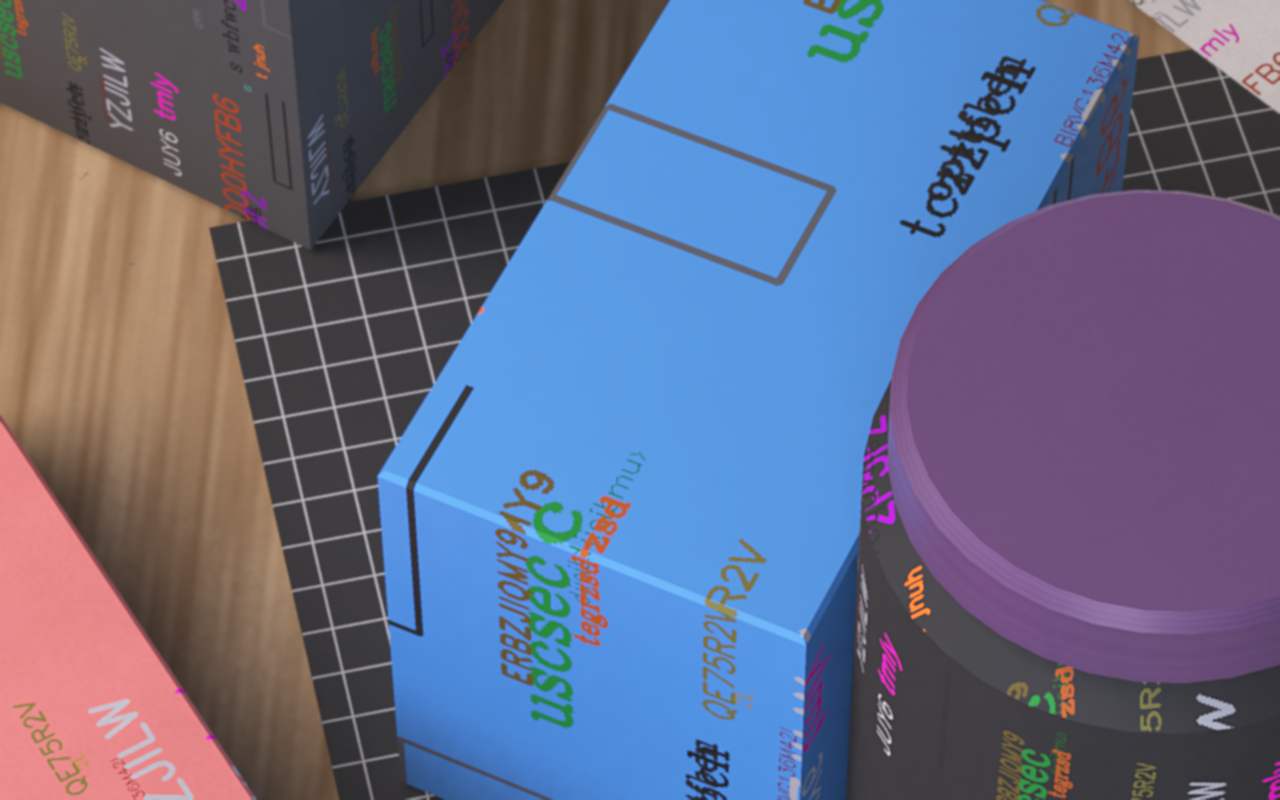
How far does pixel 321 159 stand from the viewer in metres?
0.843

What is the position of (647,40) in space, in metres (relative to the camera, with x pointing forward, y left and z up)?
(0.777, -0.001, 0.052)

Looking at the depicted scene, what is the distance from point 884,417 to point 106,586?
13.3 centimetres

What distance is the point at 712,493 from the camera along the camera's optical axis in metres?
0.731

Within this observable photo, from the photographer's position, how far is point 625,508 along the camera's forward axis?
72.9 centimetres

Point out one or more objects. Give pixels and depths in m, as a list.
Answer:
- box [710,392]: 0.741 m

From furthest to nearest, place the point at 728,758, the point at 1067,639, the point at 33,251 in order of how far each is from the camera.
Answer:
the point at 33,251
the point at 728,758
the point at 1067,639

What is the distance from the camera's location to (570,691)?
29.72 inches

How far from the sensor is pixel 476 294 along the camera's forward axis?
851 millimetres

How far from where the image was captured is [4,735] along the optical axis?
2.487 feet

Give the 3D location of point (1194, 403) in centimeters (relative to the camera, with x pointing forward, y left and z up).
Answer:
(67.7, -6.9, 0.0)

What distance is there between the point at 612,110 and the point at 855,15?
1.54 inches

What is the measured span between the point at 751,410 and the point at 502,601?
0.043 m

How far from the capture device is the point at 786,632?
718mm

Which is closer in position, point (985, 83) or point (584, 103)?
point (985, 83)

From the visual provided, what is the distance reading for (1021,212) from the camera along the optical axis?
758mm

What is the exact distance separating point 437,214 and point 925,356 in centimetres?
19.3

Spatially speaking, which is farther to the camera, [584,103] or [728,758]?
[584,103]
